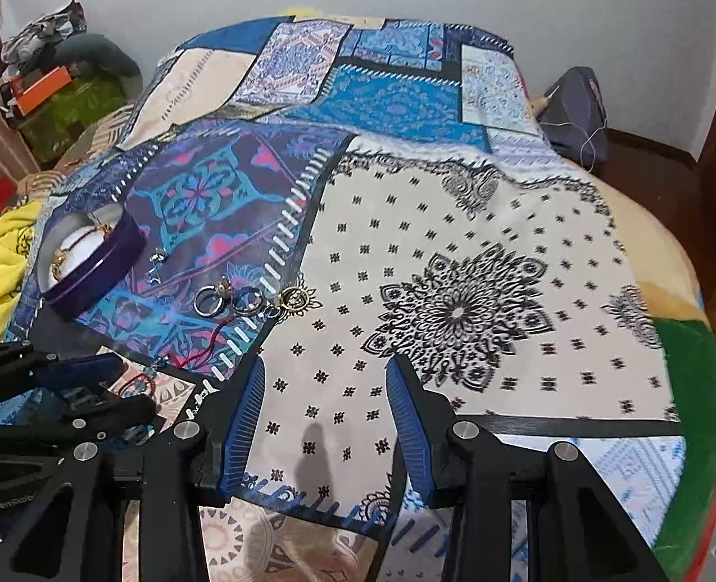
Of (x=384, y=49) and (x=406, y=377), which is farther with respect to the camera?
(x=384, y=49)

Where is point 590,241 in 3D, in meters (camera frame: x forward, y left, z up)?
(0.177, -0.144, 0.028)

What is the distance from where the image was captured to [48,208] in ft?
1.135

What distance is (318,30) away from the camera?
56.4cm

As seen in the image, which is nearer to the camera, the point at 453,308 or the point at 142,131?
the point at 453,308

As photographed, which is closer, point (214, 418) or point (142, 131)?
point (214, 418)

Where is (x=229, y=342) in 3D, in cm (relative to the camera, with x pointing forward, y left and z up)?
(19.4, 7.6, -3.1)

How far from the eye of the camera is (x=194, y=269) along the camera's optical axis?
0.224 m

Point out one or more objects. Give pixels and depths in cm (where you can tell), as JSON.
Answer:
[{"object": "grey bag", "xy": [574, 120], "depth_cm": 99.2}, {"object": "rings", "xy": [229, 298]}]

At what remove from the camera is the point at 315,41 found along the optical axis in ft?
1.812

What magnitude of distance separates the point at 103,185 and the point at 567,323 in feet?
1.346

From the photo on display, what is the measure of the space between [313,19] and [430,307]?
0.723 m

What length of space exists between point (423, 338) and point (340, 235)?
0.092 meters

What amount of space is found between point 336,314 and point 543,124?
4.209 ft

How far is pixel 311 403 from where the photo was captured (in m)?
0.174

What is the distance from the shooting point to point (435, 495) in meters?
0.067

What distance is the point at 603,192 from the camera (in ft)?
0.729

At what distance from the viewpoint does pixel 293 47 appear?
56.4 cm
